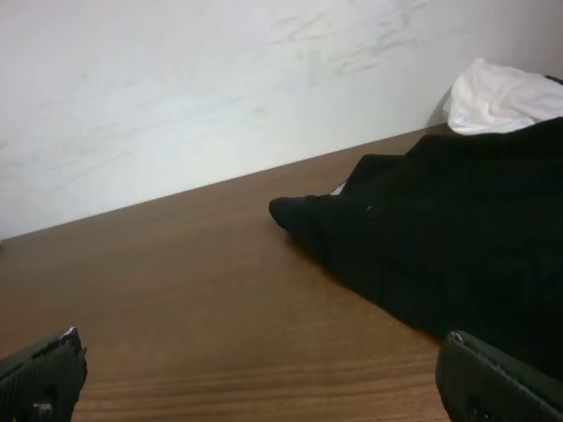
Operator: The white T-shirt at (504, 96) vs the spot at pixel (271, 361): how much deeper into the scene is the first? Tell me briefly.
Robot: by 0.182 m
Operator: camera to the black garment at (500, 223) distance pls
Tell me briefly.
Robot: Its depth is about 0.353 m.
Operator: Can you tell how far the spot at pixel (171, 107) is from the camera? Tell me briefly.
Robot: Close to 0.594 m.
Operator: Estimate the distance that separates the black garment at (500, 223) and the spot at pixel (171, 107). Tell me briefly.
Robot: Looks like 0.477 m.
